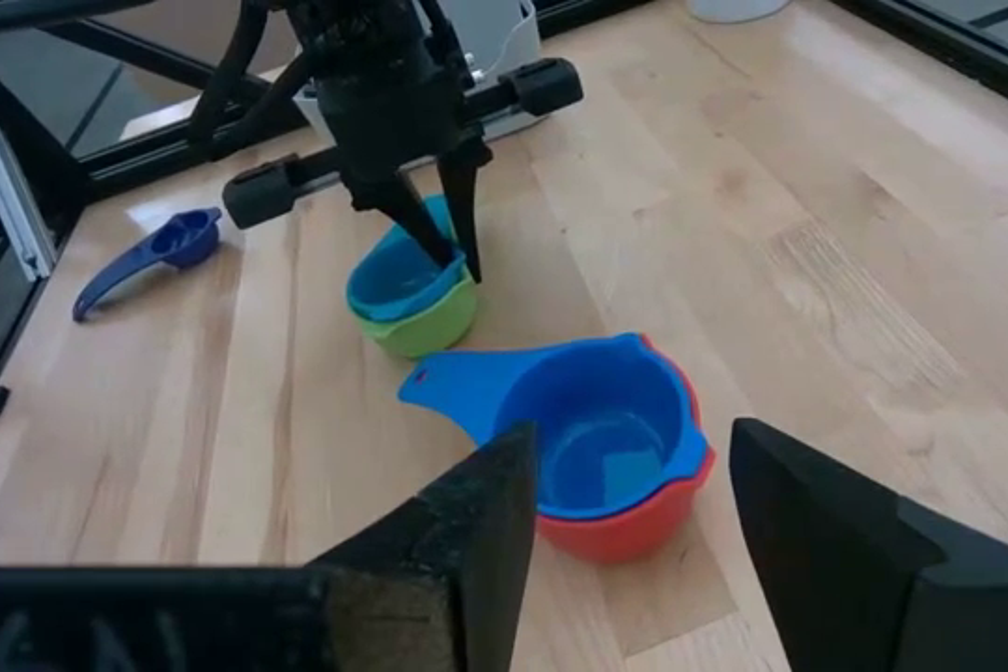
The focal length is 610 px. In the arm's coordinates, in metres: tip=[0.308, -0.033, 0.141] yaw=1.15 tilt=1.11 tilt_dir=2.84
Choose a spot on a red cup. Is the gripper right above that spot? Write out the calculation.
Red cup: pixel (616, 527)
Spot straight below the gripper: (704, 665)
Error right in the image ≈ -0.022 m
Error up in the image ≈ 0.035 m
Image right, in the arm's axes = (cos(yaw), sin(yaw)) = (cos(1.15), sin(1.15)) = (0.408, 0.913)
Image up, in the arm's axes = (-sin(yaw), cos(yaw)) = (-0.913, 0.408)
Move = error right × image right + error up × image up = -0.022 × (0.408, 0.913) + 0.035 × (-0.913, 0.408) = (-0.041, -0.006) m
Target = tip + move = (0.308, -0.033) + (-0.041, -0.006) = (0.267, -0.039) m
Distance to move = √((-0.041)² + (-0.006)²) = 0.041 m
Lined up (within 0.02 m)? 0.041 ≥ 0.02, so no
